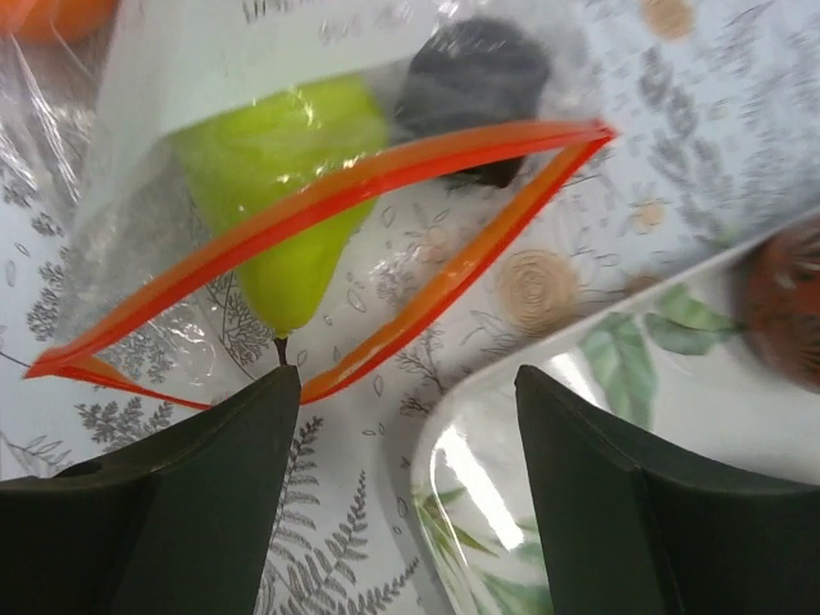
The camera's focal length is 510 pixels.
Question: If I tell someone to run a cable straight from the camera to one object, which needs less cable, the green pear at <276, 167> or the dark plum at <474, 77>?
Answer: the green pear

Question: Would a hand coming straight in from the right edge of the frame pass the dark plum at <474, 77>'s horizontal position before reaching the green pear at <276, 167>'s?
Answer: yes

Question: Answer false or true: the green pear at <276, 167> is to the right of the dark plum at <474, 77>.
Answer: false

